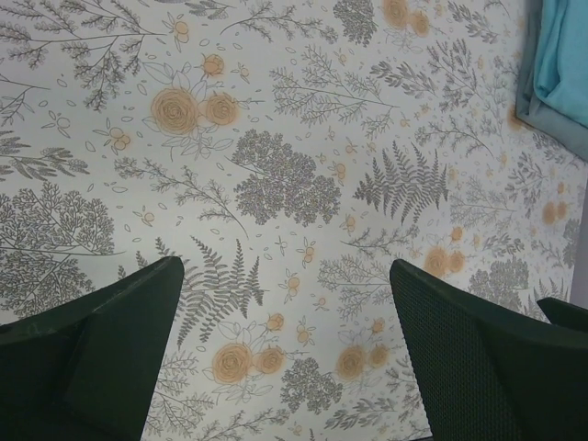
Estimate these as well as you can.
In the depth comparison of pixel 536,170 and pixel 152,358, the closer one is pixel 152,358.
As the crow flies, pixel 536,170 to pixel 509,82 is 14.9 cm.
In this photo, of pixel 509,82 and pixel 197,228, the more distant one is pixel 509,82.
